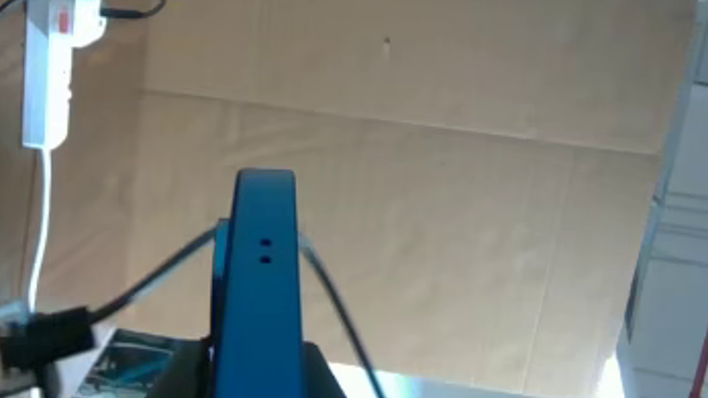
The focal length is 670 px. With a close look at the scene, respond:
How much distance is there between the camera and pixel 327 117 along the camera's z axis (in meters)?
1.00

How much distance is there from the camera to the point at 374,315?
3.551 feet

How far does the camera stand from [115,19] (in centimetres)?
79.9

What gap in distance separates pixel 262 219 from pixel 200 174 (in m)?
0.93

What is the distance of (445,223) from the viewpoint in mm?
1047

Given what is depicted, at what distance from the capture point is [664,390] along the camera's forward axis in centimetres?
329.1

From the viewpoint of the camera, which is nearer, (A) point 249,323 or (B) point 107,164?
(A) point 249,323

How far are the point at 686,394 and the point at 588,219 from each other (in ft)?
8.63

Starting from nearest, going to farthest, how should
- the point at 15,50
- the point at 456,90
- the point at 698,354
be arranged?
1. the point at 15,50
2. the point at 456,90
3. the point at 698,354

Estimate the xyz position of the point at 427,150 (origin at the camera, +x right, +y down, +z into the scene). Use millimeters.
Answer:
(106, -75, 1018)

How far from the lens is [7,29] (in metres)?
0.51

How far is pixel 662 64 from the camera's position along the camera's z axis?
986mm

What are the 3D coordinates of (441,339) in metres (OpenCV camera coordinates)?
(0.132, 0.218, 1.095)

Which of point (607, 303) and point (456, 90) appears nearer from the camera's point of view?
point (456, 90)

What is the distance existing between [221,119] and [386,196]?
27.9cm

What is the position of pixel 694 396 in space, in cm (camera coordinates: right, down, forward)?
(148.2, 86.3, 325.7)

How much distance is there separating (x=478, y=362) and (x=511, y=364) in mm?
50

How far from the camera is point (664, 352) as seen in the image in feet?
10.80

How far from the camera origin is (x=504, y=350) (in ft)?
3.61

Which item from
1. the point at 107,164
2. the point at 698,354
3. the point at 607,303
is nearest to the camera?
the point at 107,164

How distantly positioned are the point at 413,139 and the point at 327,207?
166mm

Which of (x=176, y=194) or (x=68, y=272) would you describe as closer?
(x=68, y=272)

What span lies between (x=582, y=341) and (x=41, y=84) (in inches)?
34.68
